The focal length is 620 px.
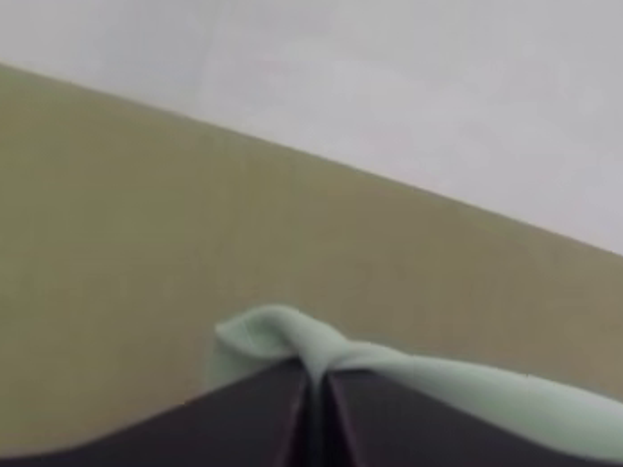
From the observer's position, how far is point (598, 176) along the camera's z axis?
37.1 cm

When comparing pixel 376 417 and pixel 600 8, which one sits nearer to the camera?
pixel 376 417

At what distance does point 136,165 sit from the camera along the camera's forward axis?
0.194 meters

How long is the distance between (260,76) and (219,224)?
0.170 m

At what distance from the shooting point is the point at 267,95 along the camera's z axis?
34.7 centimetres

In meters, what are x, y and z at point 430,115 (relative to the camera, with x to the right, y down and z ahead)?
(0.069, -0.069, 0.351)

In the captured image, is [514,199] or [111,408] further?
[514,199]

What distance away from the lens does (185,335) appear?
17.1 centimetres

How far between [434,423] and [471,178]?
0.322 m

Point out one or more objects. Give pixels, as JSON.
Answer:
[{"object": "t-shirt", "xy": [573, 416]}]

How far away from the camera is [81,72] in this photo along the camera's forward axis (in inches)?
13.51

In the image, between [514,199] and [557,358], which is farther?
[514,199]

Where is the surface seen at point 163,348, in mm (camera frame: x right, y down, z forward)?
(-41, 32, 167)

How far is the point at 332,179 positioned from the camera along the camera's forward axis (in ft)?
0.712

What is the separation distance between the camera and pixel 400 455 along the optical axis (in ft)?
0.191

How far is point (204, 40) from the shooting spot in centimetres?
32.9

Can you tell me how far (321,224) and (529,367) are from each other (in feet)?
0.290

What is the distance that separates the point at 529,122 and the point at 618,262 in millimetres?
130
